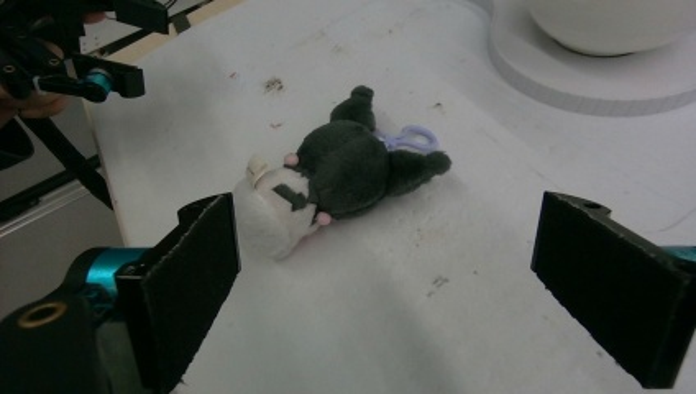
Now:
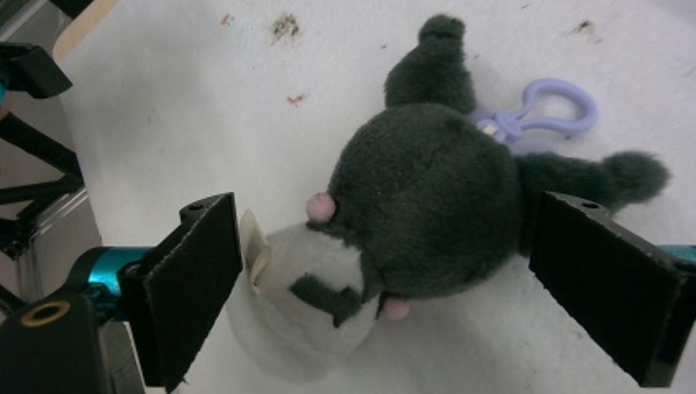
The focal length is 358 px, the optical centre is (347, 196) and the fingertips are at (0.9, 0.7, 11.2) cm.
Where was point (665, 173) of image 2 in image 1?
[449, 160]
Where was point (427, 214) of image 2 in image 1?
[342, 161]
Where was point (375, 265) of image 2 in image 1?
[315, 187]
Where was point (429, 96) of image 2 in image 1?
[351, 118]
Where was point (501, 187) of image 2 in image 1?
[376, 155]
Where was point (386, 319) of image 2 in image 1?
[318, 225]
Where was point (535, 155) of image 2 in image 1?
[398, 150]
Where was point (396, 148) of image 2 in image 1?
[331, 133]
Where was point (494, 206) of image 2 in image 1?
[373, 162]
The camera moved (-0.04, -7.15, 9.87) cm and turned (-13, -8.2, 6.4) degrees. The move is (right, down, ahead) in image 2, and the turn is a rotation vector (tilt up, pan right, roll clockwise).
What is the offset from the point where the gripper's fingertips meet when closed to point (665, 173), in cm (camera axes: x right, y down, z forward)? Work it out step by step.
Match in image 1: (449, 160)
Lens distortion: small
Corrected for the turn = (449, 160) rotated by (13, 8.2, -6.4) degrees = (505, 54)
Shift in x = 505 - 665 = -160 px
Pixels from centre = 505 - 347 = 158 px
Depth = (focal length * move right - pixels from centre * move ahead) / shift = (358 * (-0.04) - 158 * 9.87) / (-160) = (-14.32 - 1559.46) / (-160) = -1573.78 / (-160) = 9.8 cm
Right of the camera = (x - centre x) * depth / focal length = (665 - 347) * 9.8 / 358 = 8.7 cm
Down from the camera = (y - centre y) * depth / focal length = (173 - 196) * 9.8 / 358 = -0.6 cm
Offset = (right, down, depth) - fingertips = (8.7, -0.6, 9.8) - (0.9, 0.7, 11.2) = (7.8, -1.3, -1.4) cm
Is that point where the fingertips would close? no
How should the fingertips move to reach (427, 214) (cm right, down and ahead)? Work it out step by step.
Match in image 1: (342, 161)
Lens distortion: small
Corrected for the turn = (342, 161) rotated by (13, 8.2, -6.4) degrees = (386, 73)
Shift in y = 73 - 214 = -141 px
Pixels from centre = 73 - 196 = -123 px
Depth = (focal length * move down - pixels from centre * move ahead) / shift = (358 * (-7.15) - (-123) * 9.87) / (-141) = (-2559.7 - (-1214.01)) / (-141) = -1345.69 / (-141) = 9.5 cm
Right of the camera = (x - centre x) * depth / focal length = (427 - 347) * 9.5 / 358 = 2.1 cm
Down from the camera = (y - centre y) * depth / focal length = (214 - 196) * 9.5 / 358 = 0.5 cm
Offset = (right, down, depth) - fingertips = (2.1, 0.5, 9.5) - (0.9, 0.7, 11.2) = (1.2, -0.2, -1.7) cm
Is that point where the fingertips would close? yes
